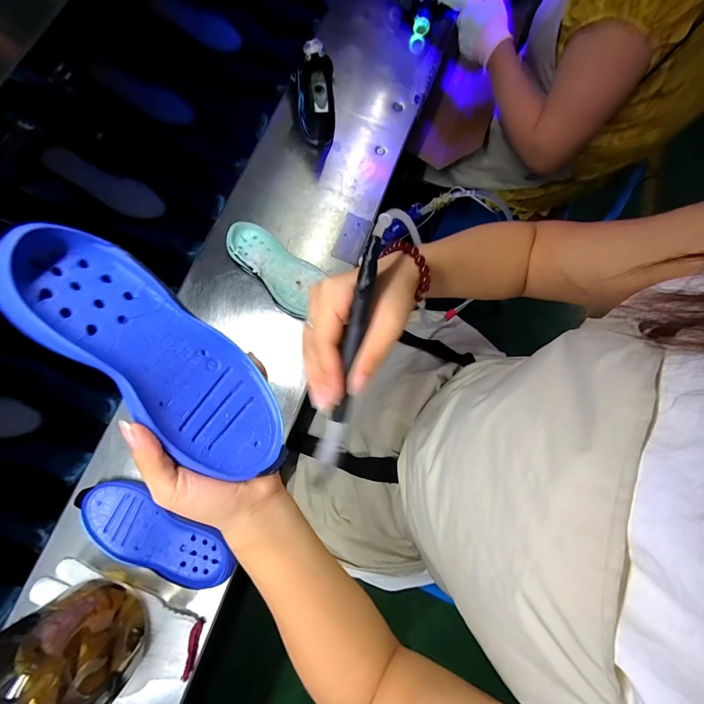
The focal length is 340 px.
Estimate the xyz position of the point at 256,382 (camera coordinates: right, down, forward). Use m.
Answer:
(-0.074, 0.024, 0.266)

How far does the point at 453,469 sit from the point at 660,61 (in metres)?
0.62

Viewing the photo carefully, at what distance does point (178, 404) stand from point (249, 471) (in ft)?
0.22

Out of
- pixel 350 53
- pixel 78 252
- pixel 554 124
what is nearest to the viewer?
pixel 78 252

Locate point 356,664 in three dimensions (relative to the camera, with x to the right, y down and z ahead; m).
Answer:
(0.003, 0.227, 0.247)

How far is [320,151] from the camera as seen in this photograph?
0.61 m

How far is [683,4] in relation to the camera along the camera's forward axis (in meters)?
0.39

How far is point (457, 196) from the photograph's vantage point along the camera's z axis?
1.355 feet

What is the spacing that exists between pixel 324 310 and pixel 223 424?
0.11m

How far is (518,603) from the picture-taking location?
0.17 m

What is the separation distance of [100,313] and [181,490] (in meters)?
0.12

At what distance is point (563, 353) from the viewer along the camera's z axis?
9.37 inches

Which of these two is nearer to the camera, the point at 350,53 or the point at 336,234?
the point at 336,234

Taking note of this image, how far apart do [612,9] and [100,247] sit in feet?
2.11

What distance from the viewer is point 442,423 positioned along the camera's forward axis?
313 mm

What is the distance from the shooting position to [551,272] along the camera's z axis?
29.1 centimetres

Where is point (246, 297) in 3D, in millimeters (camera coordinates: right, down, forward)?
(-168, -87, 543)

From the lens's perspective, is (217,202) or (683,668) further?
(217,202)

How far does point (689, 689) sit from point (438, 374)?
0.31m

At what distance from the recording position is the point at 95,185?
556 millimetres

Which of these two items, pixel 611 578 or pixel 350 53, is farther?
pixel 350 53

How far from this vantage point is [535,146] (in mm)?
596

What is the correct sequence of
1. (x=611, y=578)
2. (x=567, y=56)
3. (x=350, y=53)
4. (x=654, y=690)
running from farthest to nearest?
(x=350, y=53) > (x=567, y=56) > (x=611, y=578) > (x=654, y=690)
